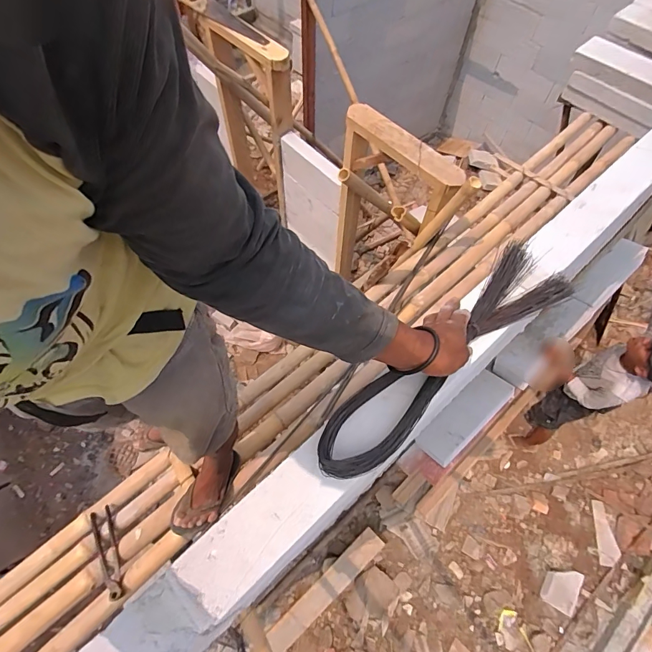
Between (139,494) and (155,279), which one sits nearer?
(155,279)

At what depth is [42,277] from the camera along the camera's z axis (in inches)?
7.21

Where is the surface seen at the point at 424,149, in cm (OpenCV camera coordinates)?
(36.8, -66.1, 150.6)

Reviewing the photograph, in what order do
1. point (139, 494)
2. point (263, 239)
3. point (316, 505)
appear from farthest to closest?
point (139, 494)
point (316, 505)
point (263, 239)

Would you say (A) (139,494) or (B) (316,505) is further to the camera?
(A) (139,494)

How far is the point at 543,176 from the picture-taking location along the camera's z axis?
196.1 centimetres

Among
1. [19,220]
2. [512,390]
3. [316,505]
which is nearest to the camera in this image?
[19,220]

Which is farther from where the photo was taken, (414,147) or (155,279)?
(414,147)

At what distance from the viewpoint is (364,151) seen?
5.633 feet

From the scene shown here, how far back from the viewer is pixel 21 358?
21.4cm

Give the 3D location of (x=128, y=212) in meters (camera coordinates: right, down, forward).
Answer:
(-0.107, -0.062, 0.218)

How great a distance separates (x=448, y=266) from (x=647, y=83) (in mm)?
1497

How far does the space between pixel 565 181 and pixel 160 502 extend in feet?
7.416

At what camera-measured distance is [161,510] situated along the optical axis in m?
1.124

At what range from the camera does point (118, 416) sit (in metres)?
0.778

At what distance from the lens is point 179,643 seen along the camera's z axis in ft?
1.273

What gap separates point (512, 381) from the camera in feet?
8.019

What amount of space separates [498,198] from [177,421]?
193.8 cm

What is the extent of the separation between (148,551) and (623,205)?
1340mm

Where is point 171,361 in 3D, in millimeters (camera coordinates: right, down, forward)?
(-185, 42, 481)

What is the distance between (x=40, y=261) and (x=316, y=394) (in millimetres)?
1182

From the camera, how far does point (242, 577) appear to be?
0.412 metres

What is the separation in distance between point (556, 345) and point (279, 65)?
2.178 m
